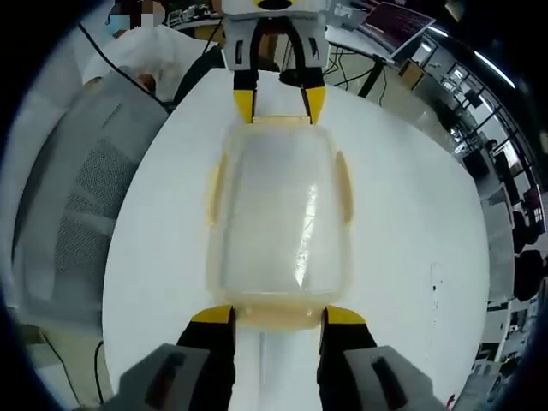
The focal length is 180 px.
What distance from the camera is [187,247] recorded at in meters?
0.212

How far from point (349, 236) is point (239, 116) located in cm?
28.3

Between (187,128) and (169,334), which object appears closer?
(169,334)

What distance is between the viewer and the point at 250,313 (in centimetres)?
10.9

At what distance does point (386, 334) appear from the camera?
207 mm

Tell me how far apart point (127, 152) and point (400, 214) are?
52.5cm

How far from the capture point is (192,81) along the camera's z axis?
0.518m

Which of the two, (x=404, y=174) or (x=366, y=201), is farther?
(x=404, y=174)

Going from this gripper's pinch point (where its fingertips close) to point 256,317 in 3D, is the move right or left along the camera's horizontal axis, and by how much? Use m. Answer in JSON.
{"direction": "left", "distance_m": 0.024}

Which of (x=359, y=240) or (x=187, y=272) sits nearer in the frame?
(x=187, y=272)

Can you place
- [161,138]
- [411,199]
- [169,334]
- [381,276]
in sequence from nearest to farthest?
[169,334], [381,276], [161,138], [411,199]

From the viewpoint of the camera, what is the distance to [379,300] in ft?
0.734

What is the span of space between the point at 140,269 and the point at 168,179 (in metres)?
0.139

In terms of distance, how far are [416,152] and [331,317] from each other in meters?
0.504

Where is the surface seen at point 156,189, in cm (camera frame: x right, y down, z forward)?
(-17.9, -4.5, 22.9)

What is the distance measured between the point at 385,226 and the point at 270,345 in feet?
0.833

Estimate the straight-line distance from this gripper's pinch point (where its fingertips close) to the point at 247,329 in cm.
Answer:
11.2

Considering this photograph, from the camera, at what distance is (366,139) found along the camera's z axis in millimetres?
324

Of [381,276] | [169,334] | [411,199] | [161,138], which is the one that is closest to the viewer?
[169,334]

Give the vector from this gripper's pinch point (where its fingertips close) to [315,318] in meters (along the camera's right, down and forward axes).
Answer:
(0.016, 0.013, -0.020)

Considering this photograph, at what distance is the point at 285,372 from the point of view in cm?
17.7

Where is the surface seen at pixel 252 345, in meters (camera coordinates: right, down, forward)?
(-0.028, 0.158, 0.185)

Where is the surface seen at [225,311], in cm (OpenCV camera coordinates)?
(-2.9, 5.4, 9.3)

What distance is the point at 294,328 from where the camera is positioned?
0.109m

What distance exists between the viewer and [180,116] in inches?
11.01

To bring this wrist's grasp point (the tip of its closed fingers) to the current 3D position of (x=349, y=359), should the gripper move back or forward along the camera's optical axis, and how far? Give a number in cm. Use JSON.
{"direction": "back", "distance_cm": 7.8}

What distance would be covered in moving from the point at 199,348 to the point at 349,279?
22.0 centimetres
